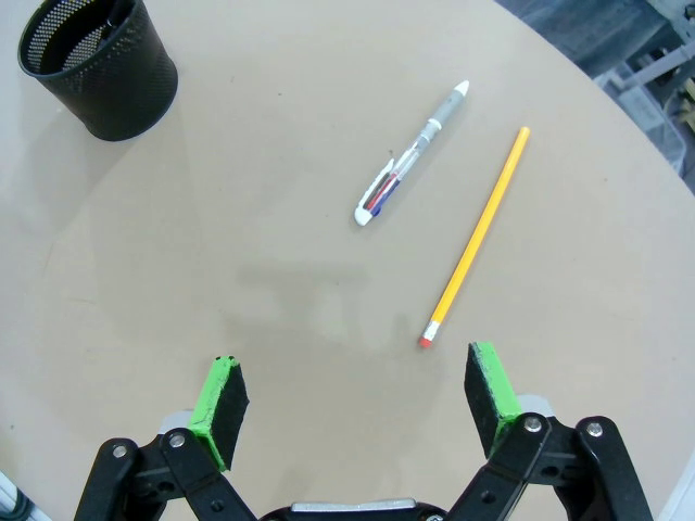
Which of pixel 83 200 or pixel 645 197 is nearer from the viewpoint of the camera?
pixel 83 200

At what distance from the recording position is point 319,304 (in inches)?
9.71

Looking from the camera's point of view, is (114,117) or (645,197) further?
(645,197)

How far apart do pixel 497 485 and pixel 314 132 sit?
237 mm

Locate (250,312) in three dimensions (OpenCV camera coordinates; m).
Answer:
(-0.061, 0.026, 0.240)

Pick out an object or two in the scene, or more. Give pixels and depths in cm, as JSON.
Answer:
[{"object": "yellow pencil", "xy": [478, 234], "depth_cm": 26.1}, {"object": "holder", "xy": [99, 65], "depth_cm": 15.5}, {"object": "white pen", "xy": [413, 152], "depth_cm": 25.7}]

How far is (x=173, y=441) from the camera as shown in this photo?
0.087 metres

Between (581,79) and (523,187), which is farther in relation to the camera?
(581,79)

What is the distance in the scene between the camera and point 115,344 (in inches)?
8.85

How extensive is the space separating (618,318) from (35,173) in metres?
0.482

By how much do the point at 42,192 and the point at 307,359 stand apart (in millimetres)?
228

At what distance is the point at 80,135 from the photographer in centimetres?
23.0

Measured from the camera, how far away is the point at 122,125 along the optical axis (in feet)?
0.714

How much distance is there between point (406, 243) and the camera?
0.258 m

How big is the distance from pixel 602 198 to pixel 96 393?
0.420 m

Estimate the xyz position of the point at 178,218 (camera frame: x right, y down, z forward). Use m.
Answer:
(-0.109, -0.034, 0.238)

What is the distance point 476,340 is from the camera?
0.260 meters

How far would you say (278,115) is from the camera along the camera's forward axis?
253mm
